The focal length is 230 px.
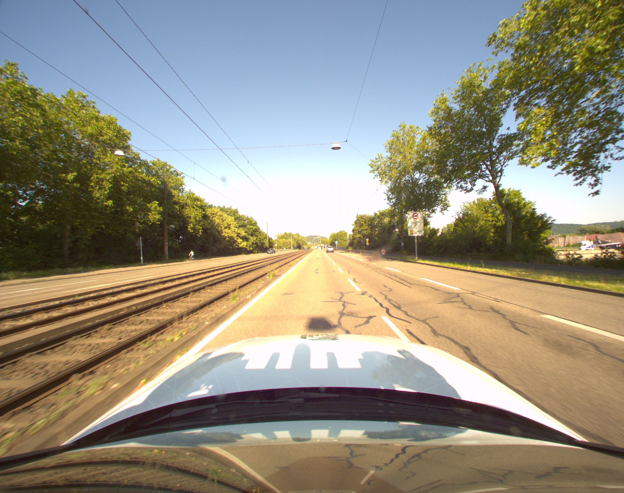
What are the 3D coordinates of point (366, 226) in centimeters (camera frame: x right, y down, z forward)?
(1378, -502, 6434)

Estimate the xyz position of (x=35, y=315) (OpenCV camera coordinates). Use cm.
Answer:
(-743, 185, 618)

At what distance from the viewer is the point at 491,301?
6283 mm

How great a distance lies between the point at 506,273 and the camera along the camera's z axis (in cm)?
1098

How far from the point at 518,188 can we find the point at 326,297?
1950 inches

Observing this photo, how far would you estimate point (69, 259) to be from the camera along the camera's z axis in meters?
24.4

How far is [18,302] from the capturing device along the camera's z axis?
25.6 ft

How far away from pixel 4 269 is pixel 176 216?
758 inches

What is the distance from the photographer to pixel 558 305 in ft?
18.7

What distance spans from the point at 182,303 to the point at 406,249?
109ft

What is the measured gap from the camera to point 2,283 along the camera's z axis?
1496 cm

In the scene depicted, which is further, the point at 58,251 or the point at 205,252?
the point at 205,252

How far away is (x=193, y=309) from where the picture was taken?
5.67 m

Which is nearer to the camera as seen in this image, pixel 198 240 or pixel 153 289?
pixel 153 289

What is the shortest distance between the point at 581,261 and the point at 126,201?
3948 cm

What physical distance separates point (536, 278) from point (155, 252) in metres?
42.4

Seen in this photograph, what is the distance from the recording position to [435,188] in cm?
2584

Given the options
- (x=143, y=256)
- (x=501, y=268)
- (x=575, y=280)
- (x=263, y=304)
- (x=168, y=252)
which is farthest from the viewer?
(x=168, y=252)

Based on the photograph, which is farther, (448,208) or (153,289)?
(448,208)

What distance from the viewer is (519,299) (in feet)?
20.9

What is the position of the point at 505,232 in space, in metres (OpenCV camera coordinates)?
(15.66, -1.05, 19.32)

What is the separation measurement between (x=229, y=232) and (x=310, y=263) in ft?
128

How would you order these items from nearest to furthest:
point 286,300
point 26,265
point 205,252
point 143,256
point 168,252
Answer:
point 286,300, point 26,265, point 143,256, point 168,252, point 205,252
